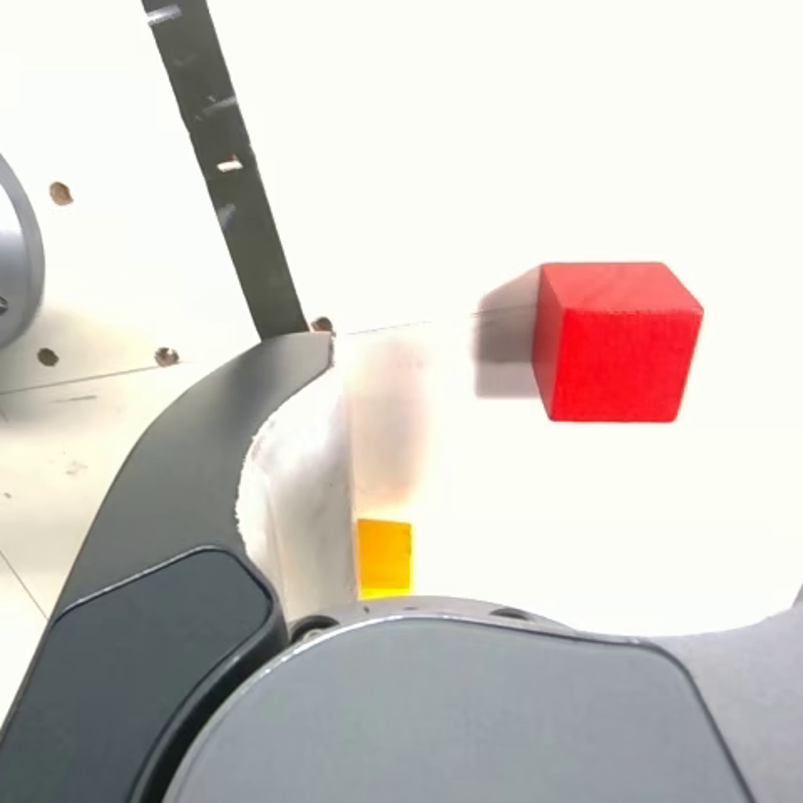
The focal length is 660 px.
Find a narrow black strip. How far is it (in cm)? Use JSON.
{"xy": [184, 34], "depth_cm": 19.9}
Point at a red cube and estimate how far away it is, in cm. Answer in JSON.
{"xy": [616, 322], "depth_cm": 19.1}
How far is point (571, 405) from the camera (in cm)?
20.7
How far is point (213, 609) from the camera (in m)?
0.068
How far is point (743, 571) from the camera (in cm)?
29.3
